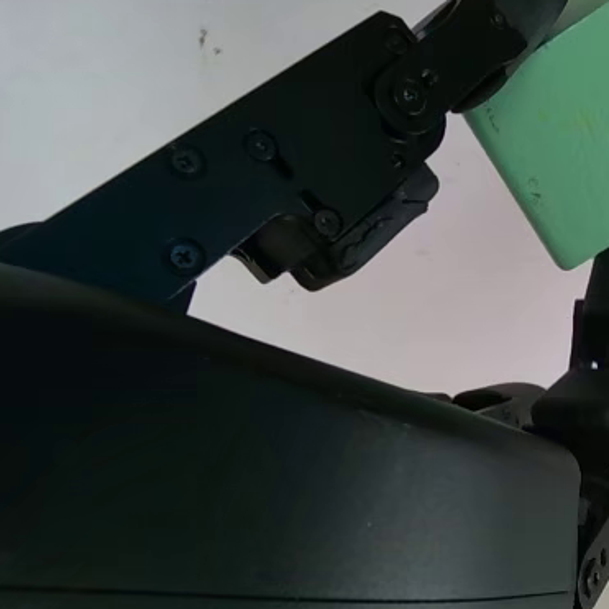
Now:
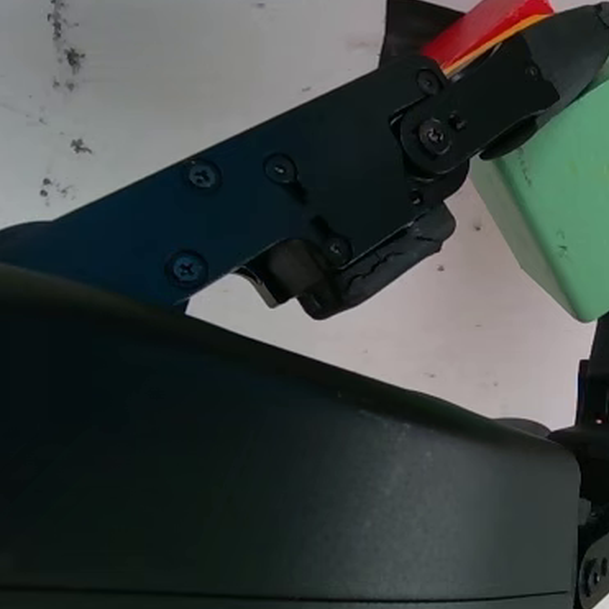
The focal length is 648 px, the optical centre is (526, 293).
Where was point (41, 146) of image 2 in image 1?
out of view
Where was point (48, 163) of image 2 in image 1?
out of view
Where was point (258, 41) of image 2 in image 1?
out of view
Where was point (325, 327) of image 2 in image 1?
hidden
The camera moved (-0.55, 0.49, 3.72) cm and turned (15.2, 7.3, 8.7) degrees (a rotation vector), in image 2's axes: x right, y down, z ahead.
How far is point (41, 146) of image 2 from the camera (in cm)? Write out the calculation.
Same point in image 1: out of view, so can't triangulate
Depth by eye ≈ 22.4 cm
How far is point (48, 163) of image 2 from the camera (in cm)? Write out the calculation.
Same point in image 1: out of view, so can't triangulate
Depth by eye ≈ 22.6 cm
